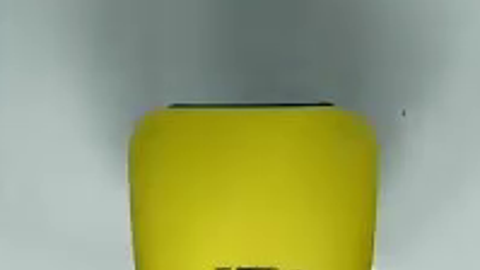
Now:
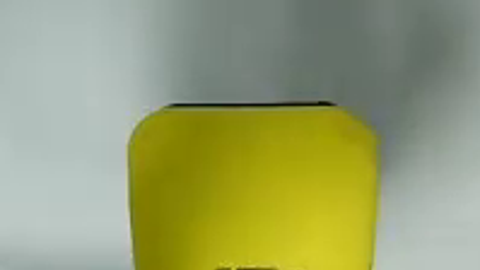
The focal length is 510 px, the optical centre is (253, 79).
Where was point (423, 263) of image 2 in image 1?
[467, 200]
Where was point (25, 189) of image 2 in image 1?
[57, 246]
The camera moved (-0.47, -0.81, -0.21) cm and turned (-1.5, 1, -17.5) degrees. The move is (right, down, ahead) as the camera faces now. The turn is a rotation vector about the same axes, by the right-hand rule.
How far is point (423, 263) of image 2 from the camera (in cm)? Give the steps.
In image 1: (467, 200)
Lens distortion: too large to triangulate
Depth by eye ≈ 16.4 cm
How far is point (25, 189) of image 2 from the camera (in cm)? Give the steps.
In image 1: (57, 246)
Lens distortion: too large to triangulate
Depth by eye ≈ 16.6 cm
